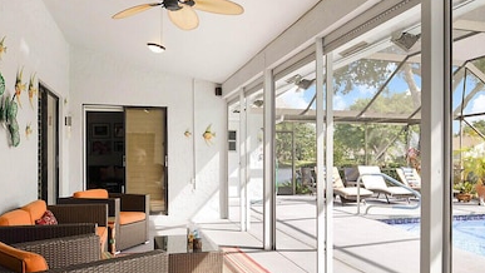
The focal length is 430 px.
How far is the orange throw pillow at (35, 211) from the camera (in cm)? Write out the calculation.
Edge pixels: (29, 215), (46, 203)
Actual size ≈ 19.5 cm
Apparent size = √((46 - 29)² + (215 - 203)²) = 21 px
Distance from the camera = focal length · actual size / apparent size = 430 · 19.5 / 21 = 399.3 cm
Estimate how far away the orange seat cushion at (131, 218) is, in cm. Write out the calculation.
Edge pixels: (119, 218), (146, 218)
Actual size ≈ 34.0 cm
Apparent size = 146 - 119 = 27 px
Distance from the camera = focal length · actual size / apparent size = 430 · 34.0 / 27 = 541.5 cm
